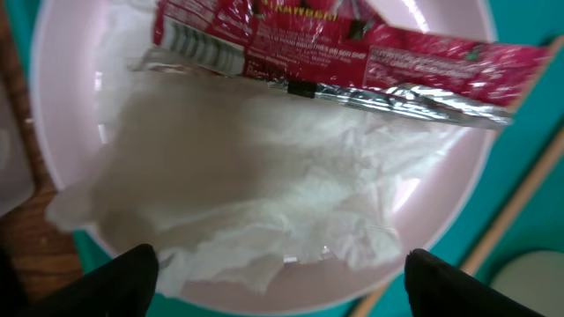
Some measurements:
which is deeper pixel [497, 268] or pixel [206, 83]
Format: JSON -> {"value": "pixel [497, 268]"}
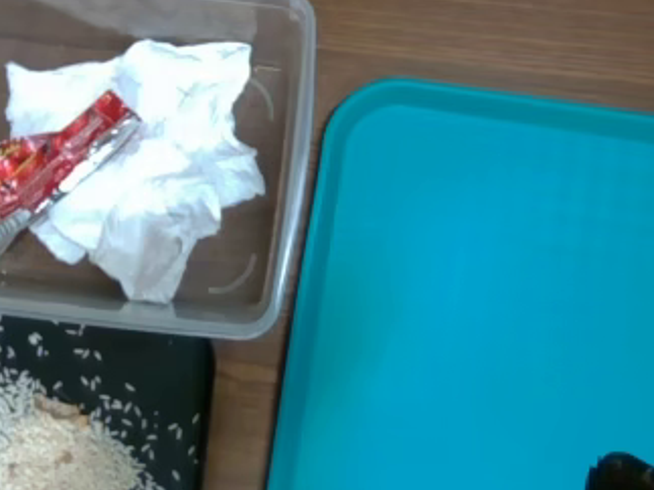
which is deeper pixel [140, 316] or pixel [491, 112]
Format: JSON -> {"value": "pixel [491, 112]"}
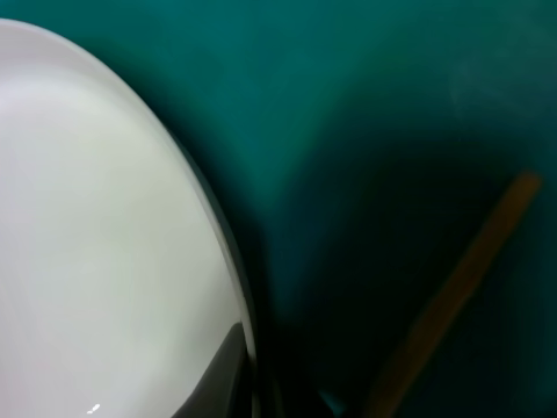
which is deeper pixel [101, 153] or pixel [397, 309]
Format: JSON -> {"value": "pixel [101, 153]"}
